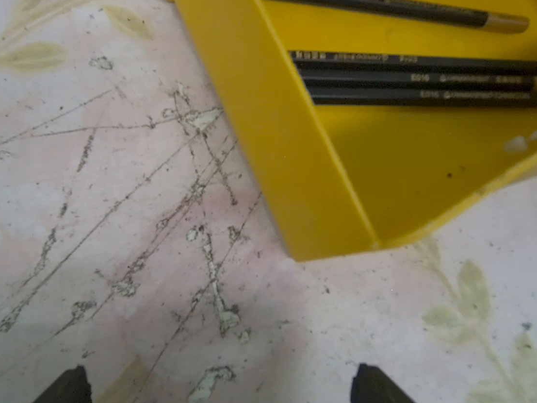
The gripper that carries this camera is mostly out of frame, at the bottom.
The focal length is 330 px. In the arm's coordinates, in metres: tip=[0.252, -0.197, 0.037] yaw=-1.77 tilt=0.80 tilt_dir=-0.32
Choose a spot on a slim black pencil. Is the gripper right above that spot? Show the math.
Slim black pencil: pixel (326, 95)
Going straight down, the gripper lands at: (214, 375)
Offset right in the image: about 0.047 m
Offset up in the image: about 0.102 m
Image right, in the arm's axes = (cos(yaw), sin(yaw)) = (cos(-1.77), sin(-1.77)) = (-0.198, -0.980)
Image up, in the arm's axes = (-sin(yaw), cos(yaw)) = (0.980, -0.198)
Move = offset right * image right + offset up * image up = 0.047 * (-0.198, -0.980) + 0.102 * (0.980, -0.198) = (0.091, -0.066) m
Target = tip + move = (0.252, -0.197) + (0.091, -0.066) = (0.343, -0.263) m
Length of the move = sqrt(0.091^2 + (-0.066)^2) = 0.112 m
Lined up (within 0.02 m)? 0.112 >= 0.02, so no
